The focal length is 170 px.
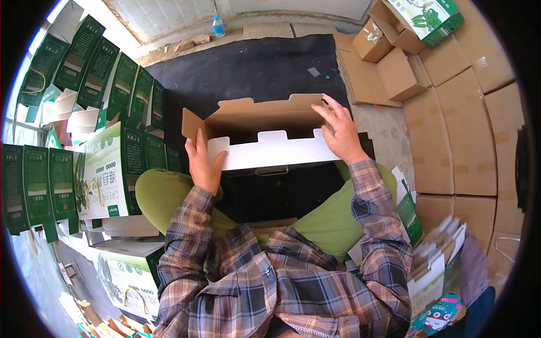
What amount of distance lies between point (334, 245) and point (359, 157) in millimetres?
228

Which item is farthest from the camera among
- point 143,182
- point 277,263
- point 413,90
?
point 413,90

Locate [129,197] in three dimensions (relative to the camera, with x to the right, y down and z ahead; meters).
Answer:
(-0.371, 0.081, 0.356)

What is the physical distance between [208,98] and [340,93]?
0.708m

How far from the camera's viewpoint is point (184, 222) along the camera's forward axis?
322 millimetres

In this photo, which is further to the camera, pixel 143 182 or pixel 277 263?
pixel 143 182

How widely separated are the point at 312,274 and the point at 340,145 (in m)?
0.249

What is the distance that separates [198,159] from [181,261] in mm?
221

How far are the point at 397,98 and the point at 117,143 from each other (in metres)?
1.311

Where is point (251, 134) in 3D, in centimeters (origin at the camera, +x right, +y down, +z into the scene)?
(-3.6, -8.5, 42.7)

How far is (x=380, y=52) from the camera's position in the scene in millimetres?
650

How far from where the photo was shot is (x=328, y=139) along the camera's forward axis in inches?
13.78

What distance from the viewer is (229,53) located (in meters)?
0.784

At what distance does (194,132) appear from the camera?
363 millimetres

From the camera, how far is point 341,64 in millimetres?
760

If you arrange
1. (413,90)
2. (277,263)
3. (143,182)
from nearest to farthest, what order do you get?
(277,263)
(143,182)
(413,90)

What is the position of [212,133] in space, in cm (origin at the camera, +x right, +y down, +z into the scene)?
(-13.9, -9.2, 43.4)

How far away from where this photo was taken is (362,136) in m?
0.811

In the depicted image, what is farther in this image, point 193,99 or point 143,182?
point 193,99

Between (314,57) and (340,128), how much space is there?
0.729 meters

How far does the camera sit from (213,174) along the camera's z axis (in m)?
0.362

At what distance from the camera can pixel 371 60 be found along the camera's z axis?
0.738 meters
